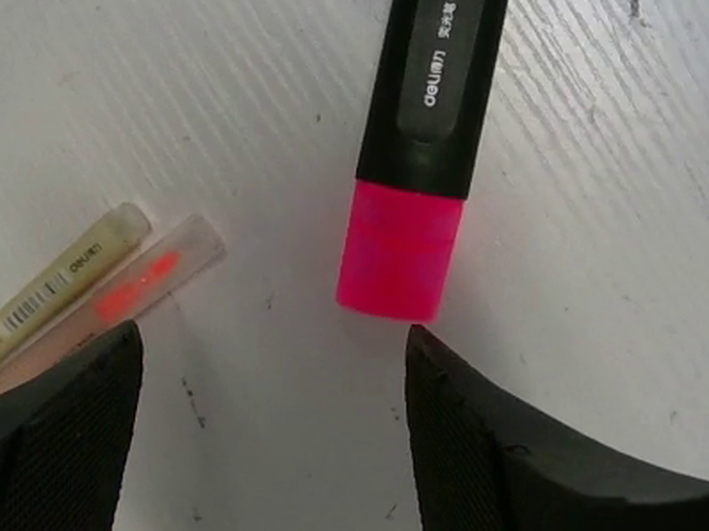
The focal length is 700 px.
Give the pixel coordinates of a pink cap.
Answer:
[401,253]

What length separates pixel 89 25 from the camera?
0.583ft

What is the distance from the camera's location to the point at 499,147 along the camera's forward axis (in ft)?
0.576

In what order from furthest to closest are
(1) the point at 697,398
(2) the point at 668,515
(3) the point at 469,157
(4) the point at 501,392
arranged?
(1) the point at 697,398
(3) the point at 469,157
(4) the point at 501,392
(2) the point at 668,515

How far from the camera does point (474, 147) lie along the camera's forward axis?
16.6 cm

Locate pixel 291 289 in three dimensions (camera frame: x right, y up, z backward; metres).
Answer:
(-0.017, -0.007, -0.189)

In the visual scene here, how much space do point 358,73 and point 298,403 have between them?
0.299 ft

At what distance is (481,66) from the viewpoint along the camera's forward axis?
0.530ft

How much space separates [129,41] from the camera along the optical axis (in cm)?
17.8

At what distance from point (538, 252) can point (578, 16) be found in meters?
0.057

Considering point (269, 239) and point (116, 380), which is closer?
point (116, 380)

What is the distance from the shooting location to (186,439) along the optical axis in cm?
20.3

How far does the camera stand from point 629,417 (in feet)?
0.618

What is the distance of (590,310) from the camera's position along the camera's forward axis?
0.183 m

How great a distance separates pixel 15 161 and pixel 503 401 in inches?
5.94

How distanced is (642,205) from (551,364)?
0.151 feet

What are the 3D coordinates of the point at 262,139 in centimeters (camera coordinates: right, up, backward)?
(-2.4, 3.3, -18.1)

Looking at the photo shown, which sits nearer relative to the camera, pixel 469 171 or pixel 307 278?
pixel 469 171
